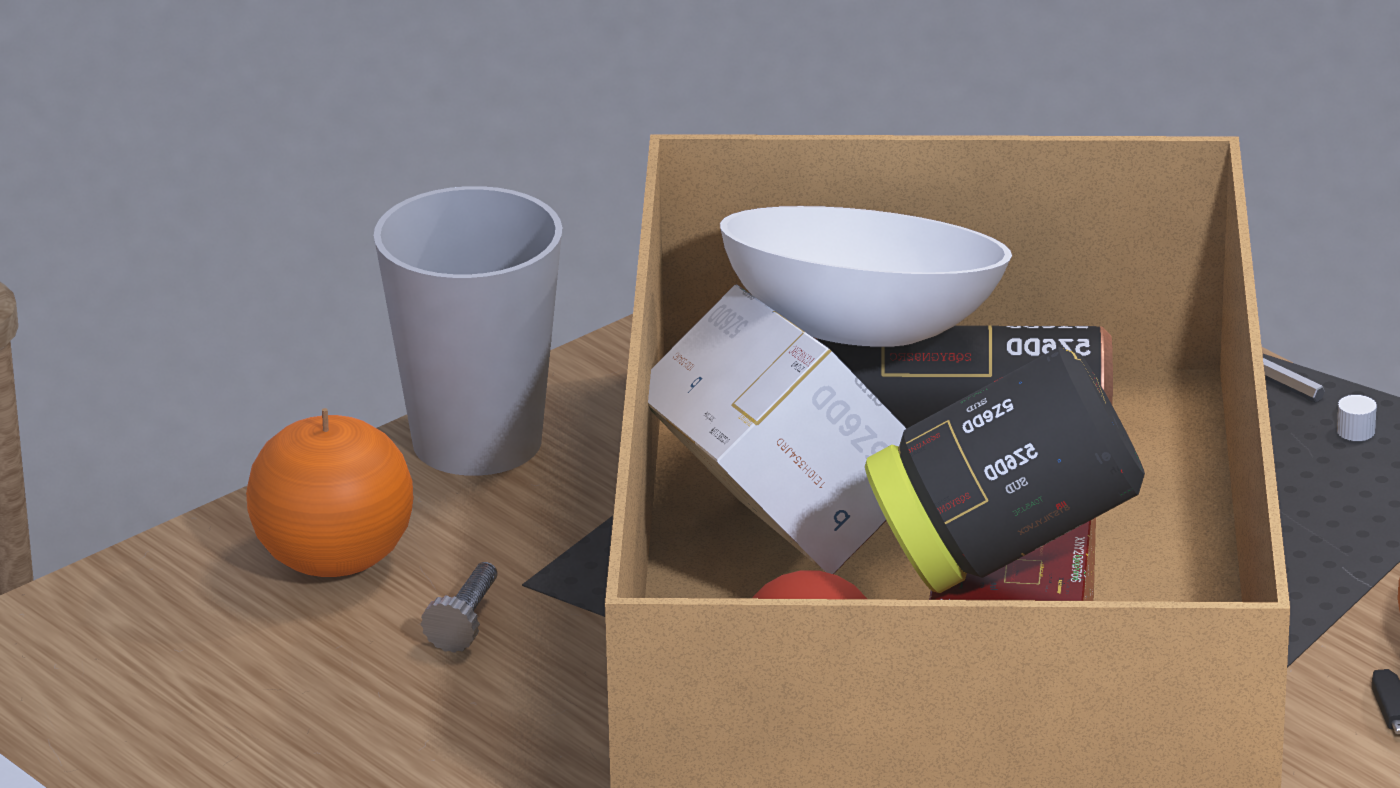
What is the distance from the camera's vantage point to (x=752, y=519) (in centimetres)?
225.9

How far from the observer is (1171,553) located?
7.319 ft

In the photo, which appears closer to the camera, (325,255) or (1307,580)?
(1307,580)

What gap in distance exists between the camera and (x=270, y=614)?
2208 millimetres

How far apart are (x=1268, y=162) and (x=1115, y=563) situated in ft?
7.599

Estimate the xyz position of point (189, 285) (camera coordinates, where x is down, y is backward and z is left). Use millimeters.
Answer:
(-90, -4349, 425)

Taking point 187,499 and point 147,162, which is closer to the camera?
point 187,499

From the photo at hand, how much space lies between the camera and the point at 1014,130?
4.561 m

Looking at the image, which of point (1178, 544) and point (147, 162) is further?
point (147, 162)

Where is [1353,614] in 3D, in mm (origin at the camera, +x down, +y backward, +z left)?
(93, -2195, -275)

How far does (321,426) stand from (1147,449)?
0.369m

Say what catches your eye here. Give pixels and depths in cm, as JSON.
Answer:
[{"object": "bolt", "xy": [457, 612], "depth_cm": 216.9}, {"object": "box", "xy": [777, 425], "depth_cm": 212.5}]

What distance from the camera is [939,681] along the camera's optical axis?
2.003m

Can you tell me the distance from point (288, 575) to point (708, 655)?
295 mm

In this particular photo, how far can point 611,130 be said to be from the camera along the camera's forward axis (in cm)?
457.3

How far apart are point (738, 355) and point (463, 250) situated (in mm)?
181

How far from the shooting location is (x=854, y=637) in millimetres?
1994

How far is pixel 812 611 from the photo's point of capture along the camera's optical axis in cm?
198.9
